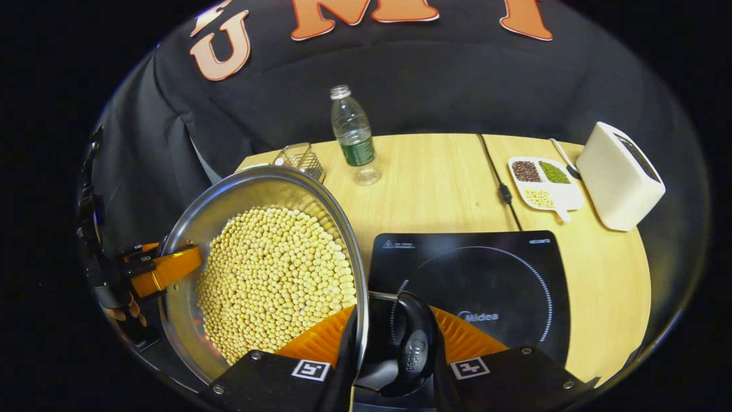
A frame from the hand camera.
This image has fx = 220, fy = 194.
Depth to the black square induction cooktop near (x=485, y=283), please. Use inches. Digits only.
7.8
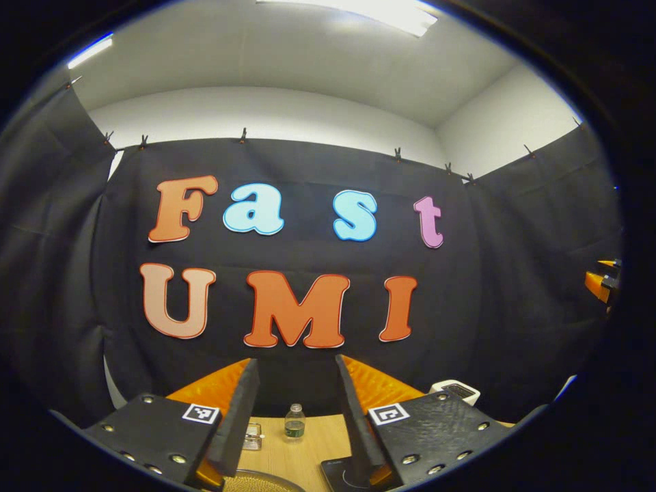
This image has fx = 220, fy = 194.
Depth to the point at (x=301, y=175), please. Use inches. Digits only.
29.7
